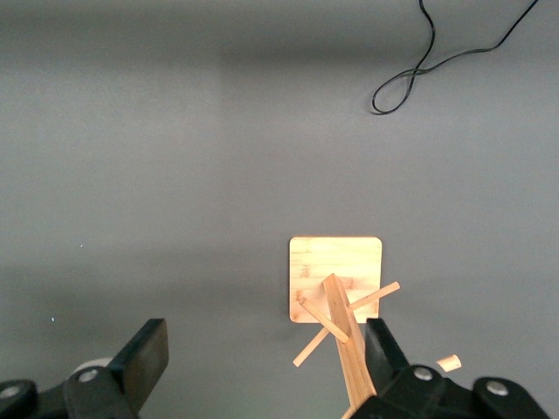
Question: Is the spot at [321, 110] less than 1000 mm from the camera?
Answer: yep

Question: Say the depth of the spot at [505, 271]. (Unit: mm)
Answer: about 602 mm

Question: How far is the spot at [245, 375] away from the spot at [263, 289] (mm)?
Answer: about 181 mm

Question: Work out how far the spot at [502, 290] is from the spot at [384, 372]. (Unit: mm)
Answer: about 614 mm

Question: Work out whether the spot at [384, 372] or the spot at [245, 375] is the more distant one.
Answer: the spot at [245, 375]

Question: Need depth of the spot at [263, 289] from the camera. (Unit: mm)
Answer: about 618 mm

Question: distance camera the spot at [3, 324]
(Unit: mm)
Answer: about 641 mm

